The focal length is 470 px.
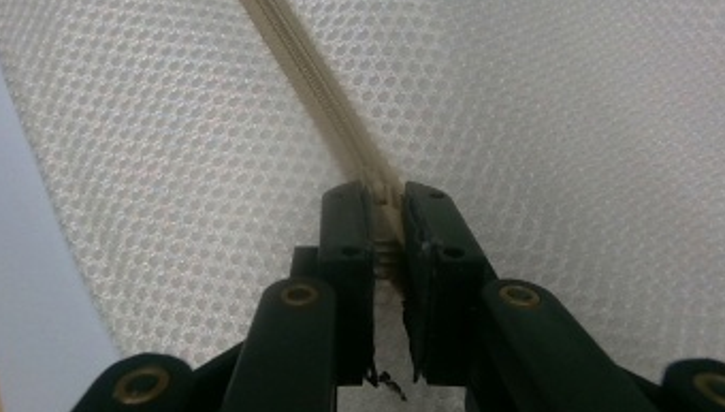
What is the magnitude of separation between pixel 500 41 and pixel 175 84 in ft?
0.317

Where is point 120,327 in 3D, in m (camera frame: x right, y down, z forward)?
(-0.052, 0.026, 0.096)

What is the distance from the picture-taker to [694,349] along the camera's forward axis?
0.101m

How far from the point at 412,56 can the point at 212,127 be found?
2.43 inches

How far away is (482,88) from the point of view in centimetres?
13.8

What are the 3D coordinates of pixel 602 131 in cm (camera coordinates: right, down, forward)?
(7.1, -2.2, 14.2)

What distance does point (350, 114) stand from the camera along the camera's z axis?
117mm

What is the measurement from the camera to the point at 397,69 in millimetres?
136

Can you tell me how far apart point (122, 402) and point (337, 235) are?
41mm

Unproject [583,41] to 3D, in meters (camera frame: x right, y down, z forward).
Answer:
(0.069, -0.052, 0.149)

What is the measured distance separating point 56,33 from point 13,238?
6.3cm

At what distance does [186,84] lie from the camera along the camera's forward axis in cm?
12.3

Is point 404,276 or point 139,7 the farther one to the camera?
point 139,7

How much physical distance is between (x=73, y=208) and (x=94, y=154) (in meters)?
0.015

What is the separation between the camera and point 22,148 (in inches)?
5.74

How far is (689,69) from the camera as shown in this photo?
145 mm

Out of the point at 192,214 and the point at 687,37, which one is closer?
the point at 192,214

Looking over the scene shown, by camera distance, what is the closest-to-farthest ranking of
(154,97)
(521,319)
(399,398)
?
(521,319) < (399,398) < (154,97)

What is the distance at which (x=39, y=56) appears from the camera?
0.430ft

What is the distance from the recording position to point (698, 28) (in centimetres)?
14.5

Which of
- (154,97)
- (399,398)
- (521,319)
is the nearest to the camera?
(521,319)

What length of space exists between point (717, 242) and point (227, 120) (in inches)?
4.71

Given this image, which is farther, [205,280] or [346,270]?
[205,280]
